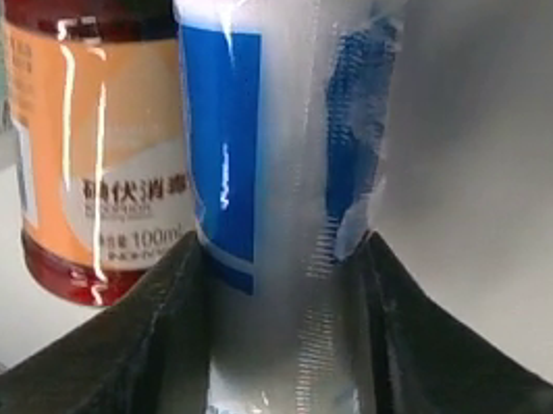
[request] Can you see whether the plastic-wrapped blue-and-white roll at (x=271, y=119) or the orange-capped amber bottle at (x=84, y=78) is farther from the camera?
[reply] The orange-capped amber bottle is deeper.
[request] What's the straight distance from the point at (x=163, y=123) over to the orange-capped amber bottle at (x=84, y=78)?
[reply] It's about 1.7 centimeters.
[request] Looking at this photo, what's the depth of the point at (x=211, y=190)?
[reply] Somewhere near 12.8 centimeters.
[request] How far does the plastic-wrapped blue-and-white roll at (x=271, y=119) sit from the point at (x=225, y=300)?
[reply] roughly 3.5 centimeters
